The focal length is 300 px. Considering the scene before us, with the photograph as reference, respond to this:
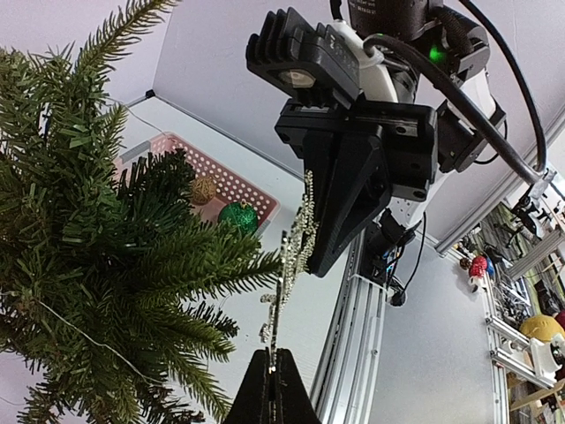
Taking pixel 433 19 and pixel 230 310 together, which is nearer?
pixel 433 19

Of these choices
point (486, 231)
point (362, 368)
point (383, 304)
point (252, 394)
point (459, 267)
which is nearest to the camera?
point (252, 394)

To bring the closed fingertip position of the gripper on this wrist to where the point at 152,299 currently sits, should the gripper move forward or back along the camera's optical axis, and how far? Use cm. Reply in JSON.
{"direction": "forward", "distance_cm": 7.1}

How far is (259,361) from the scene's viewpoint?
8.2cm

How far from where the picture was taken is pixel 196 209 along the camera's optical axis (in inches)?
23.56

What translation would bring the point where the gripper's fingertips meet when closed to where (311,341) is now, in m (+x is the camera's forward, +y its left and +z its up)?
(0.410, -0.067, -0.189)

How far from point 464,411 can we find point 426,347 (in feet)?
0.640

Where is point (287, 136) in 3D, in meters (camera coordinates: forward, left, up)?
(0.196, -0.009, 0.047)

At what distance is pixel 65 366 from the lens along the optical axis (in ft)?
0.374

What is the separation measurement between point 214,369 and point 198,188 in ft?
1.129

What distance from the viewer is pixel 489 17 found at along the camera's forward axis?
467mm

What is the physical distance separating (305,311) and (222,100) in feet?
1.997

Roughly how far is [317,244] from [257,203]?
0.454m

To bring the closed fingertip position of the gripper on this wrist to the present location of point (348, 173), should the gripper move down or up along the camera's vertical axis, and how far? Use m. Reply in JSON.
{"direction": "up", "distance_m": 0.071}

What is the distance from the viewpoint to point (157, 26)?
685mm

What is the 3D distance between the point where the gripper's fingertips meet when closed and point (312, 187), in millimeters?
101

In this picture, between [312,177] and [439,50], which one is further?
[439,50]

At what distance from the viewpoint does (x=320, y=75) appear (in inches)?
4.54

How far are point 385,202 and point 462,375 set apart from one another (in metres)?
0.670

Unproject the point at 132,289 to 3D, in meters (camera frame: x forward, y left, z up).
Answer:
(0.168, 0.088, -0.051)

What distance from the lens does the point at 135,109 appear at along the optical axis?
2.485ft

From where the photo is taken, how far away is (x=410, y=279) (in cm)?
68.4

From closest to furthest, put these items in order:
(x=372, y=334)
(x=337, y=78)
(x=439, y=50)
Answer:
(x=337, y=78), (x=439, y=50), (x=372, y=334)

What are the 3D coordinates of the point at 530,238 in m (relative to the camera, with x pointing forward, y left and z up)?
(3.516, -4.013, -0.502)

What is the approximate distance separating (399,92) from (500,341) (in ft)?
3.094

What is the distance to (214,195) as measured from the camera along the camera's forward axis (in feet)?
2.106

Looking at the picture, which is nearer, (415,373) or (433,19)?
(433,19)
